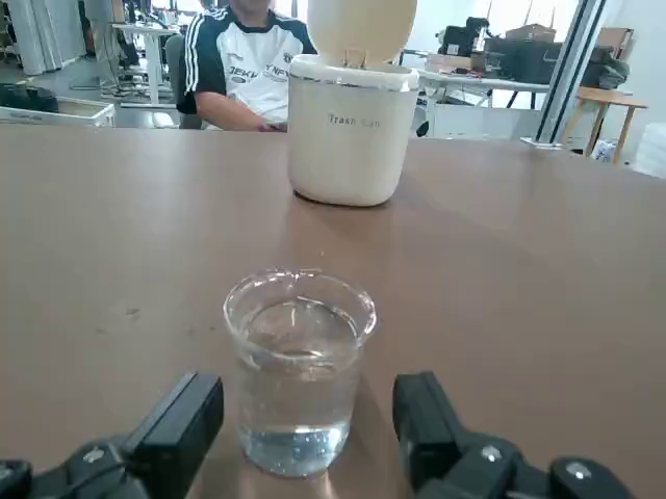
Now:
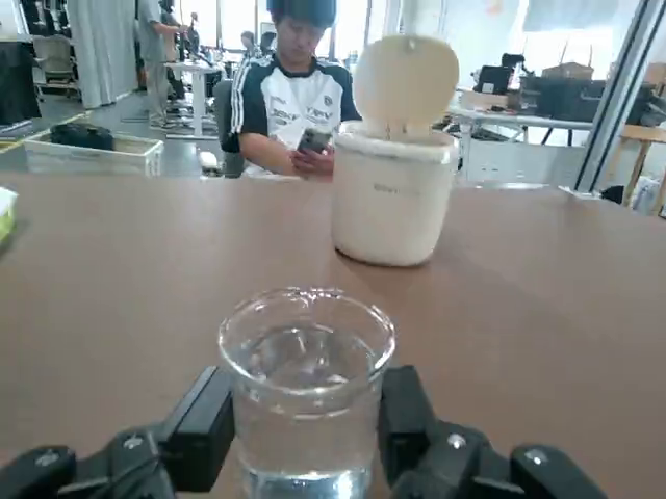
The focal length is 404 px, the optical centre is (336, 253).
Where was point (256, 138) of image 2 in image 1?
[213, 97]
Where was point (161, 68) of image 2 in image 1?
[110, 29]
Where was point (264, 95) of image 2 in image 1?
[220, 51]
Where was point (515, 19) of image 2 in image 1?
out of view
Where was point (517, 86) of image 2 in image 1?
[482, 49]
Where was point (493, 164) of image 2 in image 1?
[459, 128]
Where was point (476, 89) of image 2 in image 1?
[441, 51]
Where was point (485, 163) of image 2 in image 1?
[451, 128]
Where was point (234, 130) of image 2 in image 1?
[189, 89]
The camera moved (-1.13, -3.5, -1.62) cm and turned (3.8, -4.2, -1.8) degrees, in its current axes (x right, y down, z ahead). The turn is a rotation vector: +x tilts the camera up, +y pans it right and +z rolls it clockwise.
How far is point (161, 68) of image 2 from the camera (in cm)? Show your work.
Match in image 1: (110, 29)
Lens distortion: small
Corrected for the turn = (110, 29) rotated by (-3.8, 4.2, 1.8) degrees = (160, 64)
Disparity in y = 64 - 68 = -4 px, too small to triangulate
Depth by eye ~ 444.4 cm
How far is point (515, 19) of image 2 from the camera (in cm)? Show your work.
Match in image 1: out of view, so can't triangulate
Depth by eye ~ 452.0 cm
